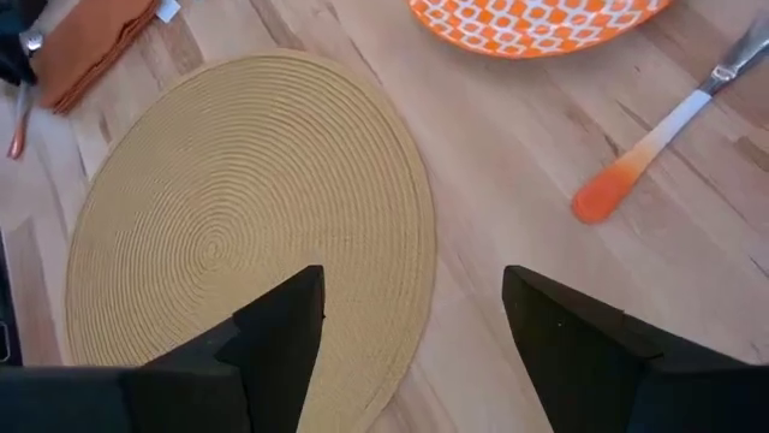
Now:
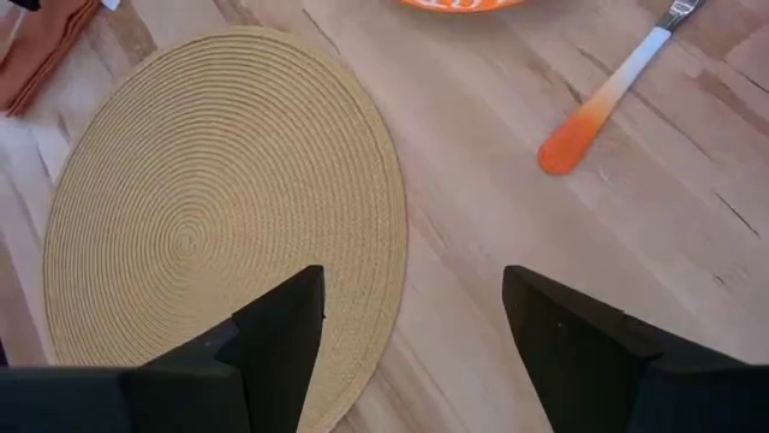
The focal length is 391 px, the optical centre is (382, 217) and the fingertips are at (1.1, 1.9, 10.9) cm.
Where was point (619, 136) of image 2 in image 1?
[655, 191]
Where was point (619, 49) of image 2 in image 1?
[659, 108]
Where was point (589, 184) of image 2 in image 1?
[621, 235]
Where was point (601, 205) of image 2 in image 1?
[632, 257]
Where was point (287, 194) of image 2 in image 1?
[317, 209]
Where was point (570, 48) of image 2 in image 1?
[610, 102]
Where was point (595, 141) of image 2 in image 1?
[629, 193]
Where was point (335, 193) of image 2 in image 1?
[365, 213]
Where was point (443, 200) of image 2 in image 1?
[473, 235]
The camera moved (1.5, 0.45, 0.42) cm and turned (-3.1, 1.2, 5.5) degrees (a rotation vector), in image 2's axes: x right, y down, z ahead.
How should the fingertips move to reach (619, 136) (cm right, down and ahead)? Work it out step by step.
Same point in image 1: (655, 191)
Lens distortion: small
Without the rotation = (655, 191) rotated by (3.1, -1.2, -5.5) degrees = (640, 145)
Parallax in x = 640 - 619 = 21 px
Pixels from centre = 640 - 382 = 258 px
Depth = (focal length · move right - pixels from centre · move ahead) / parallax = (391 · 1.5 - 258 · 0.42) / 21 = (586.5 - 108.36) / 21 = 478.14 / 21 = 22.8 cm
Right of the camera ≈ 14.0 cm
Down from the camera ≈ -4.8 cm
Offset = (right, down, depth) - fingertips = (14.0, -4.8, 22.8) - (1.1, 1.9, 10.9) = (12.9, -6.7, 11.9) cm
Between the fingers? no
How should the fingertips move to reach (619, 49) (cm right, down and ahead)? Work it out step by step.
Same point in image 1: (659, 108)
Lens distortion: small, but there's too little parallax to triangulate reliably
Depth by eye ≈ 22.9 cm
Right of the camera ≈ 14.1 cm
Down from the camera ≈ -9.9 cm
Offset = (right, down, depth) - fingertips = (14.1, -9.9, 22.9) - (1.1, 1.9, 10.9) = (13.0, -11.8, 12.0) cm
Between the fingers? no
